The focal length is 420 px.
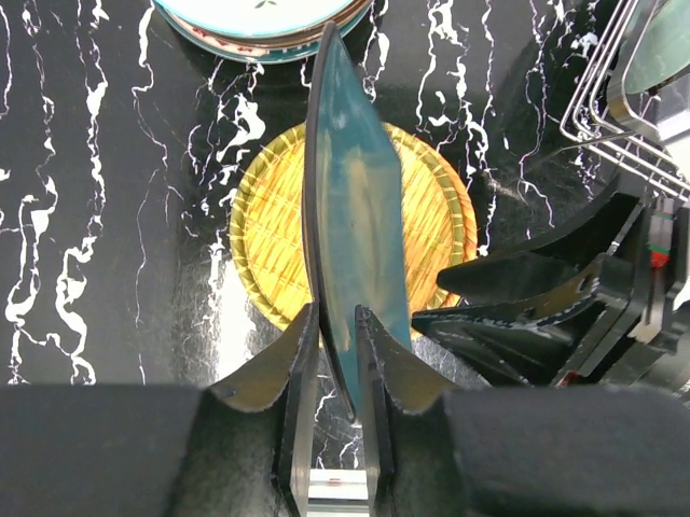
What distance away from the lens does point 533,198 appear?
0.365m

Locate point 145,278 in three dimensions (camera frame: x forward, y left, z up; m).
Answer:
(0.346, 0.167, -0.013)

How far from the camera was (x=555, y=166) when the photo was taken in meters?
0.366

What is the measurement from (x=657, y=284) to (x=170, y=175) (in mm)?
333

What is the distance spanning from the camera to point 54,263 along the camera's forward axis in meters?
0.341

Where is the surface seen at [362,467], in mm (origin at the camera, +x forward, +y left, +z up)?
(359, -14, -177)

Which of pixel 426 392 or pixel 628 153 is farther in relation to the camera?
pixel 628 153

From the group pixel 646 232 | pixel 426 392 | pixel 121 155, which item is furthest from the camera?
pixel 121 155

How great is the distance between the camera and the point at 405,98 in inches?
14.07

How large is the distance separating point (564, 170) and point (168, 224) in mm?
343

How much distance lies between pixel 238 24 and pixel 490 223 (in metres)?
0.250

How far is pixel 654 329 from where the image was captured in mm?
144

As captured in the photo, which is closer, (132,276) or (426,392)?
(426,392)

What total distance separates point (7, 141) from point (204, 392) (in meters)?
0.416

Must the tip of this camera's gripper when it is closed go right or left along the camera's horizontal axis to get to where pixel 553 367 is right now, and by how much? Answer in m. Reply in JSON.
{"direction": "right", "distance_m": 0.097}

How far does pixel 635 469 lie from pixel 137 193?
0.376 meters

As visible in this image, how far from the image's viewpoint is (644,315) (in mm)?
146

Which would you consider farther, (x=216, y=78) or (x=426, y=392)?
(x=216, y=78)

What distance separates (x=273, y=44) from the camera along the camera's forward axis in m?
0.311

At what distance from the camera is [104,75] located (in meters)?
0.341

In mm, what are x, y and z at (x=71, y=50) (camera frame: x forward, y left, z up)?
(339, 224, 174)

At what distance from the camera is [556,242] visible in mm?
212

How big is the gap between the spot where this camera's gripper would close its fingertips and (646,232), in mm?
125

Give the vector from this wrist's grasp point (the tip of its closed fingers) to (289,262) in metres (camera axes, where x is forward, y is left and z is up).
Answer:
(0.172, 0.042, 0.019)

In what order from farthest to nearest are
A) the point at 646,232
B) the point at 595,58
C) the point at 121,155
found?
the point at 595,58
the point at 121,155
the point at 646,232

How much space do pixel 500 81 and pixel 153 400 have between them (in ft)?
1.307

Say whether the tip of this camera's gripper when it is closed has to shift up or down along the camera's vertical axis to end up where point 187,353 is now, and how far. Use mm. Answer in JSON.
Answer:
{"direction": "down", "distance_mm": 57}
